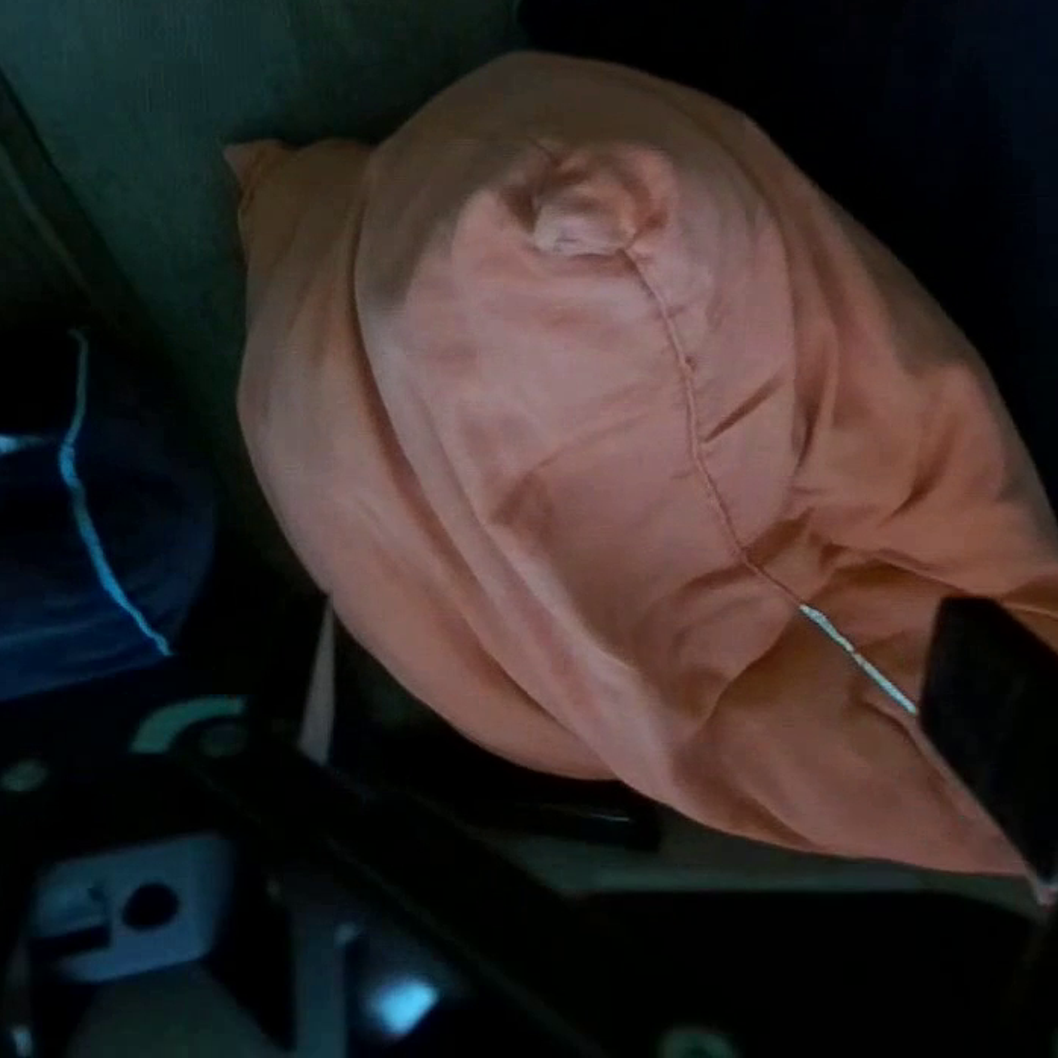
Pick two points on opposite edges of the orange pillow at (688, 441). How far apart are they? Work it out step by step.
Physical size ≈ 25.4 cm
Endpoints: (435, 710), (875, 244)
Size in pixels = sqrt((875 - 435)^2 + (710 - 244)^2) = 641 px
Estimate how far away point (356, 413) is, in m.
0.38
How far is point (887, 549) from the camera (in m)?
0.44
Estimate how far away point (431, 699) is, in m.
0.49
